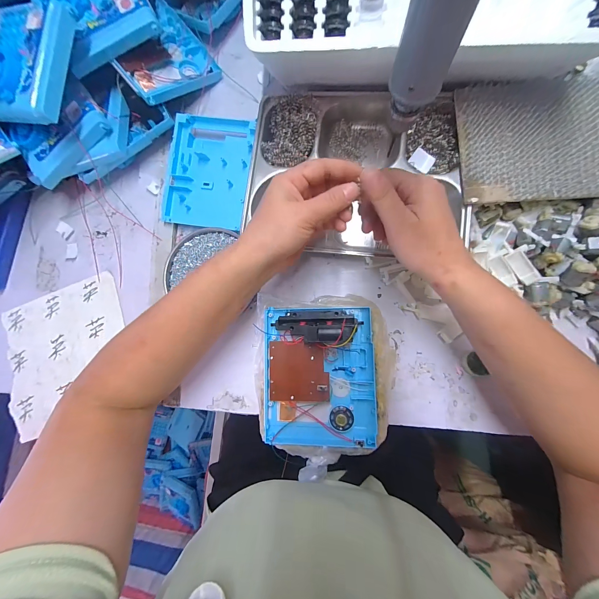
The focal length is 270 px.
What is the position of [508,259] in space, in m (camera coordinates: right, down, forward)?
(0.247, -0.047, 0.316)

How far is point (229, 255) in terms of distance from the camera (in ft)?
0.80

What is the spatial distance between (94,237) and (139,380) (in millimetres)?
301

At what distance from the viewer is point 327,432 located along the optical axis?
0.32 m

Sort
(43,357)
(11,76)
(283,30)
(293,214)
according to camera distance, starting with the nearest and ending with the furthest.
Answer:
(293,214) → (283,30) → (11,76) → (43,357)

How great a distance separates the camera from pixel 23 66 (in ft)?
1.00

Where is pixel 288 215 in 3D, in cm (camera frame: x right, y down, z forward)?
(-1.0, -7.3, 23.3)

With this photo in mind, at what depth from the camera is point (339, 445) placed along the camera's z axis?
315 millimetres

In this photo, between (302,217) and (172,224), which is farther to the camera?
(172,224)

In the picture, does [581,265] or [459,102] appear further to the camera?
[459,102]

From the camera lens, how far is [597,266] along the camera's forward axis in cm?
28.8

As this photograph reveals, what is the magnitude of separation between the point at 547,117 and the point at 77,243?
0.67 m

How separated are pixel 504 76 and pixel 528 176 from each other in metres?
0.12

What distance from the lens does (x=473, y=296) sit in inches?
8.94

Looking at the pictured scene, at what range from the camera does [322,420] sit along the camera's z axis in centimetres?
32.5

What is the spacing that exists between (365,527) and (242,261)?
0.26m

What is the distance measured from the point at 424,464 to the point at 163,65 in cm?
74.9

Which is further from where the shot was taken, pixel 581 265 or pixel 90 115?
pixel 90 115

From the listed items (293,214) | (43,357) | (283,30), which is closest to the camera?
(293,214)

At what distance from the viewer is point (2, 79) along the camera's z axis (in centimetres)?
30.9

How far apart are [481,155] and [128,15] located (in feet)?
1.56

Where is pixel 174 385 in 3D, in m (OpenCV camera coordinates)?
(-0.137, 0.095, 0.294)

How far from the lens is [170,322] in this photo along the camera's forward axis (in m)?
0.25
